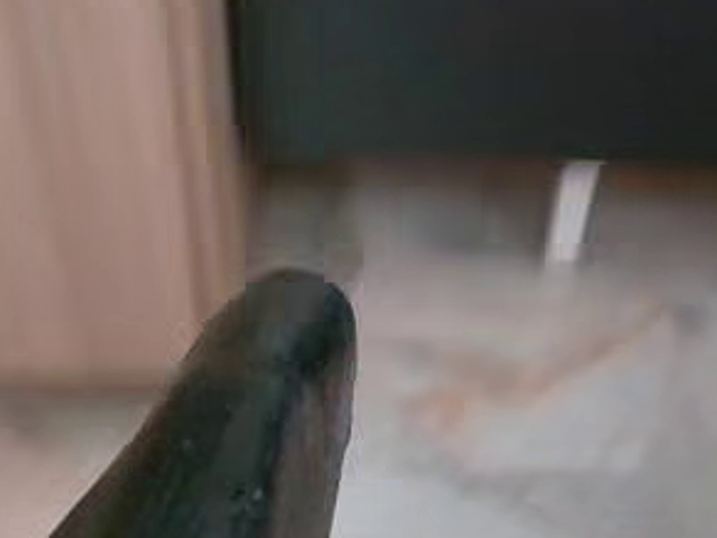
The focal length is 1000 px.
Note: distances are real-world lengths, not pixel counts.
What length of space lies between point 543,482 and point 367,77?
0.428 m

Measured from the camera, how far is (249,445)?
7.1cm

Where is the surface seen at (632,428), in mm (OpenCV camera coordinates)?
(288, 170, 1029)

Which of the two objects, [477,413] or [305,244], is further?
[305,244]

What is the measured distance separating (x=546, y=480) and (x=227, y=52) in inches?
19.85

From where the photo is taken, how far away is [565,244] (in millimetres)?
1190

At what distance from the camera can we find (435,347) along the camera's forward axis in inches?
43.50

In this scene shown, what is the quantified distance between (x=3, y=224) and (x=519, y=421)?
52.9cm

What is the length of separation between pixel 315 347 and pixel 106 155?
708mm

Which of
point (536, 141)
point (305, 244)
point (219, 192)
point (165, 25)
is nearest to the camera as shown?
point (165, 25)

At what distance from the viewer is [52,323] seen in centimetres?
88.6

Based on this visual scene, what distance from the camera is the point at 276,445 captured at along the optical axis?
0.073 meters

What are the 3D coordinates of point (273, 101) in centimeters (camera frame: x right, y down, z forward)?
(-7.7, -15.3, 94.0)

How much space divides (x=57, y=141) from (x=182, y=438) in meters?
0.725

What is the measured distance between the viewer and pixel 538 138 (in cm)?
96.6

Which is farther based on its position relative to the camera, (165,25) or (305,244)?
(305,244)

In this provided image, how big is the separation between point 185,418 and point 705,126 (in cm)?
96.4

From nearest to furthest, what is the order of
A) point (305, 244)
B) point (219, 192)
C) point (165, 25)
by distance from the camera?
point (165, 25) → point (219, 192) → point (305, 244)

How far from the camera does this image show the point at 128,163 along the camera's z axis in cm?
77.5

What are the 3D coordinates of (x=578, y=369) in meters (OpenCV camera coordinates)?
(0.243, 0.113, 1.090)

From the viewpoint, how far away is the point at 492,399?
3.454ft

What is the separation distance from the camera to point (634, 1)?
0.874m

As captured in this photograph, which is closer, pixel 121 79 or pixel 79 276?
pixel 121 79
